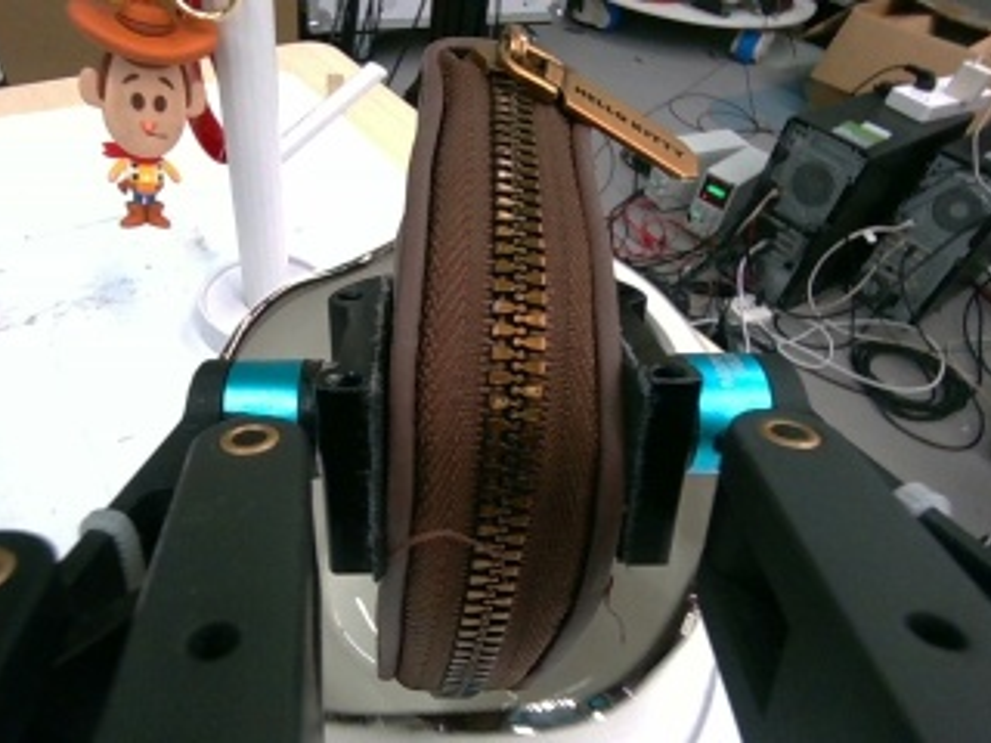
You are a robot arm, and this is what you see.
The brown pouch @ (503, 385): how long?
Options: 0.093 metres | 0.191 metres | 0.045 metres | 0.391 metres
0.093 metres
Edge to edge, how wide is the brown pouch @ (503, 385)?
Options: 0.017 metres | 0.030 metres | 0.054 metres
0.030 metres
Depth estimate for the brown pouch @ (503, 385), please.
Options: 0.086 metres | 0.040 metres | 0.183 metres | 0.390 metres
0.086 metres
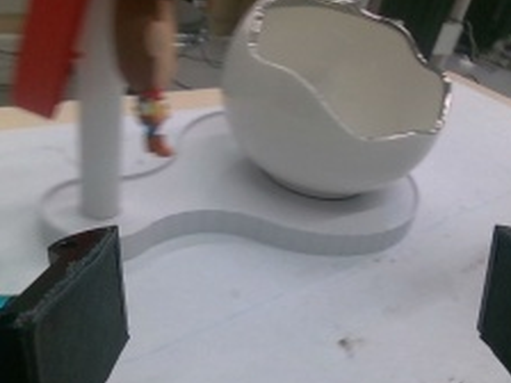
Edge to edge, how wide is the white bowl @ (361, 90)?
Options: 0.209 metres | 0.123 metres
0.123 metres
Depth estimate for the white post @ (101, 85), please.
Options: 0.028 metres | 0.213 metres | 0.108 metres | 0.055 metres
0.213 metres
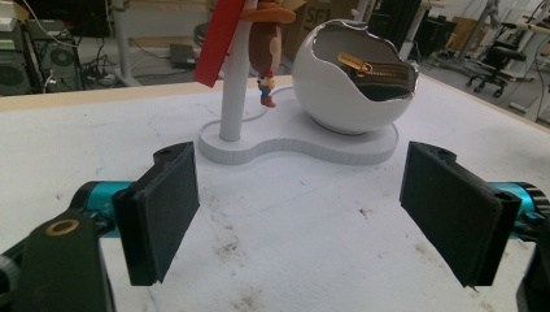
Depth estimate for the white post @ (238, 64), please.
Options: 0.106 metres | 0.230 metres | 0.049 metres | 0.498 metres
0.230 metres
